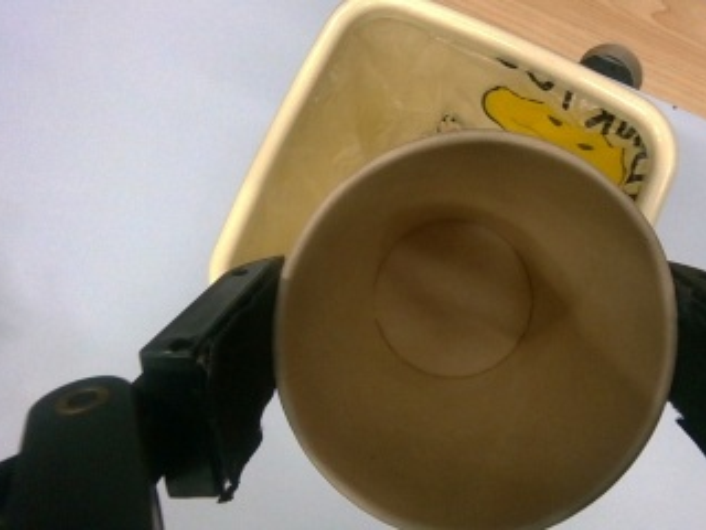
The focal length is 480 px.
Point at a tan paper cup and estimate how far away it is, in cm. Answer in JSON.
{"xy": [477, 341], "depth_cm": 16.1}
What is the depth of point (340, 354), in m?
0.111
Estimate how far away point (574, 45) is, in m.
0.367
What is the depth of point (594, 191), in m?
0.082
